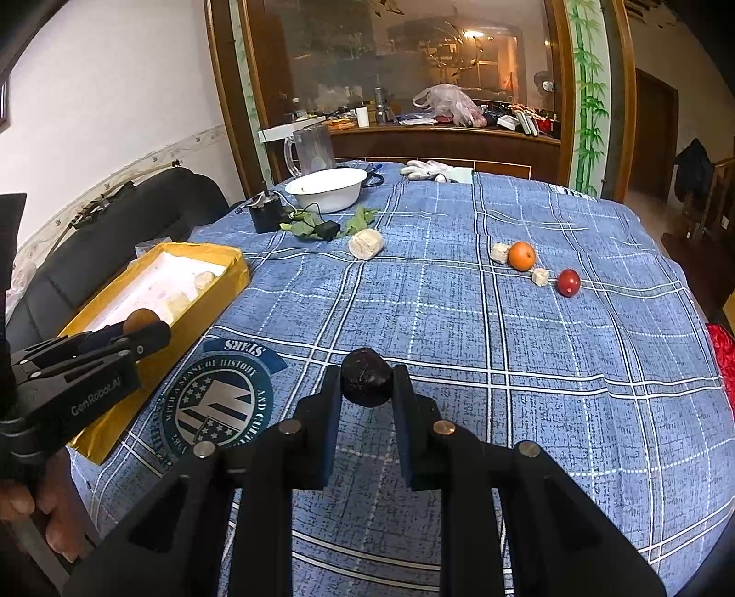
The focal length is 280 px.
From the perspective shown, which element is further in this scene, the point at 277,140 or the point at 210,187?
the point at 210,187

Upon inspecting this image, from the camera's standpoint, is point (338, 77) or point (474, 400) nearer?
point (474, 400)

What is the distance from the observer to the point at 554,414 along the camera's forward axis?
170mm

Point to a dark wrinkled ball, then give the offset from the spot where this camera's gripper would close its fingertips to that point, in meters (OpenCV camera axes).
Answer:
[365,377], offset (0.000, -0.007, -0.018)

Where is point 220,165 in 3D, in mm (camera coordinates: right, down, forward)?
(-839, -809, 1361)

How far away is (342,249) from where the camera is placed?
37.7cm

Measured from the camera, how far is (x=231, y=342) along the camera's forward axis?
27.2 centimetres

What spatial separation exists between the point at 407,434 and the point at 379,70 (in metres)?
1.253

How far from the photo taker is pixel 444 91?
74.3 cm

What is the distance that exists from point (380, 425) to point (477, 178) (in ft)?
1.779

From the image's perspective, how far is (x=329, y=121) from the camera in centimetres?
94.8

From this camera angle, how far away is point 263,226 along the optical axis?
45.2cm

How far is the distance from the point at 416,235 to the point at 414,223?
36 millimetres

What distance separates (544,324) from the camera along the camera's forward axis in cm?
23.9

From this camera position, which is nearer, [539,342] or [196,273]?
[539,342]

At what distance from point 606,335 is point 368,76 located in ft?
3.972

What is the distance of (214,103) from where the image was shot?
46.41 inches

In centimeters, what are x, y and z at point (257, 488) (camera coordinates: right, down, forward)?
(-2.4, 4.1, 5.0)
